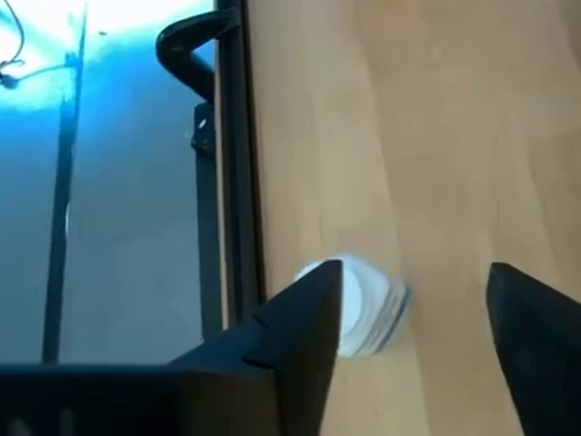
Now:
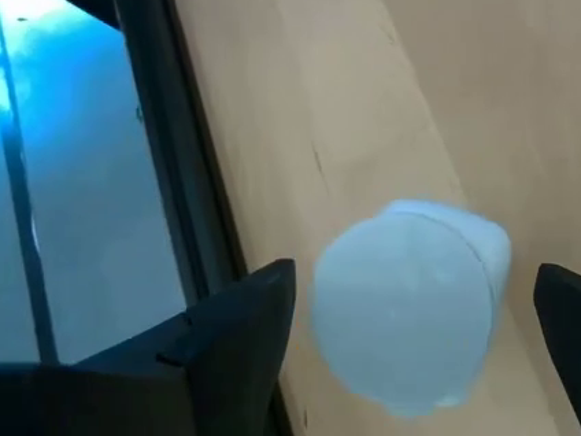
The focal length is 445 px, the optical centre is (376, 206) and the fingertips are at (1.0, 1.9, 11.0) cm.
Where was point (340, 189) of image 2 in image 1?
[331, 244]
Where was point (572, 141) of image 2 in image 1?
[466, 240]
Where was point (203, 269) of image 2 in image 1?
[241, 283]
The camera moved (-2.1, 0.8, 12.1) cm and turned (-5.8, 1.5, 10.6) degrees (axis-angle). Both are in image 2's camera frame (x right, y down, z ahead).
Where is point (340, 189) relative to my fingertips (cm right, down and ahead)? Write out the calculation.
Same point in image 1: (331, 244)
Lens distortion: small
Without the rotation = (331, 244) rotated by (5.8, -1.5, -10.6) degrees = (323, 208)
Shift in y = 208 − 189 = 19 px
Pixels from centre = 208 − 206 = 2 px
Depth = (focal length × move down − pixels from centre × move ahead) / shift = (445 × 0.8 − 2 × 12.1) / 19 = (356 − 24.2) / 19 = 331.8 / 19 = 17.5 cm
Right of the camera = (x − centre x) × depth / focal length = (340 − 376) × 17.5 / 445 = -1.4 cm
Down from the camera = (y − centre y) × depth / focal length = (189 − 206) × 17.5 / 445 = -0.7 cm
Offset = (right, down, depth) − fingertips = (-1.4, -0.7, 17.5) − (1.0, 1.9, 11.0) = (-2.4, -2.6, 6.5) cm
Between the fingers? no
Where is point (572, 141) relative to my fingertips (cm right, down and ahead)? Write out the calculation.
Same point in image 1: (466, 240)
Lens distortion: small
Without the rotation = (466, 240) rotated by (5.8, -1.5, -10.6) degrees = (454, 179)
Shift in x = 454 − 572 = -118 px
Pixels from centre = 454 − 376 = 78 px
Depth = (focal length × move right − pixels from centre × move ahead) / shift = (445 × (-2.1) − 78 × 12.1) / (-118) = (-934.5 − 943.8) / (-118) = -1878.3 / (-118) = 15.9 cm
Right of the camera = (x − centre x) × depth / focal length = (572 − 376) × 15.9 / 445 = 7.0 cm
Down from the camera = (y − centre y) × depth / focal length = (141 − 206) × 15.9 / 445 = -2.3 cm
Offset = (right, down, depth) − fingertips = (7.0, -2.3, 15.9) − (1.0, 1.9, 11.0) = (6.0, -4.2, 4.9) cm
Between the fingers? no
